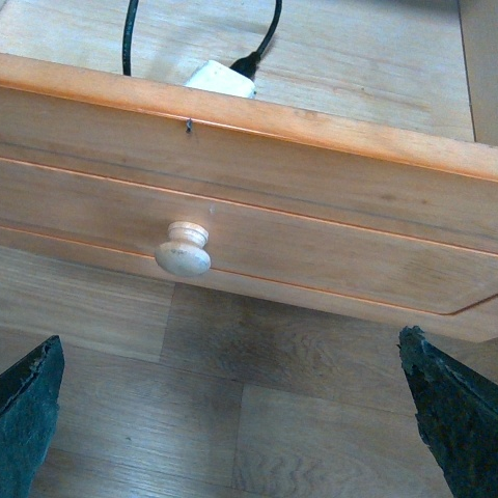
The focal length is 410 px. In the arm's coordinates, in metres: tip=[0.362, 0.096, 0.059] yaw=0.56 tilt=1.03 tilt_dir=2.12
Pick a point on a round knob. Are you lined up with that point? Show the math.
Round knob: at (183, 247)
Going straight down, the gripper lands at: (187, 449)
Error right in the picture ~ -0.011 m
Error up in the picture ~ 0.056 m
Picture right, in the arm's axes = (cos(yaw), sin(yaw)) = (cos(0.56), sin(0.56)) = (0.847, 0.531)
Picture up, in the arm's axes = (-sin(yaw), cos(yaw)) = (-0.531, 0.847)
Move = error right * picture right + error up * picture up = -0.011 * (0.847, 0.531) + 0.056 * (-0.531, 0.847) = (-0.039, 0.042) m
Target = tip + move = (0.362, 0.096) + (-0.039, 0.042) = (0.323, 0.138) m
Distance to move = sqrt((-0.039)**2 + 0.042**2) = 0.057 m
Lined up (within 0.02 m)? 0.057 >= 0.02, so no
